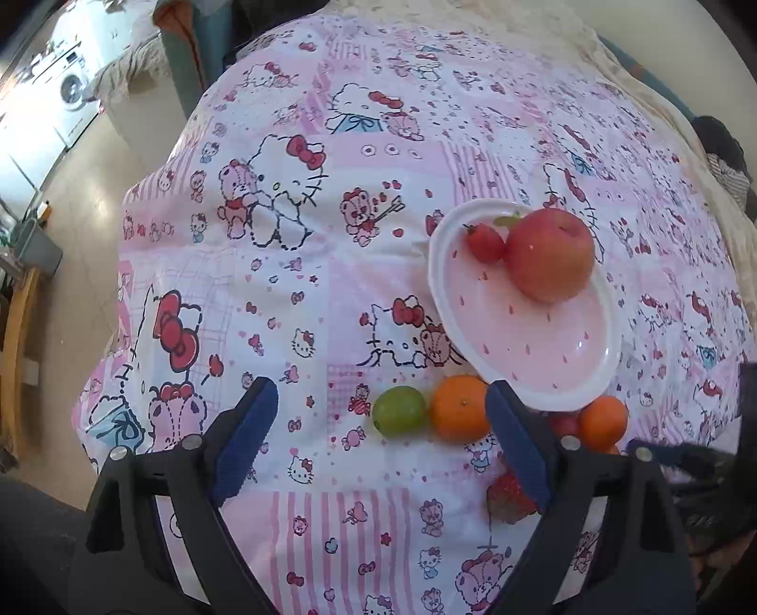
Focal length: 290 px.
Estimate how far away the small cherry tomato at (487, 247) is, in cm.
23.8
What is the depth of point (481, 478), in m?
0.157
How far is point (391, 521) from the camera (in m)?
0.133
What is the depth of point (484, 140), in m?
0.300
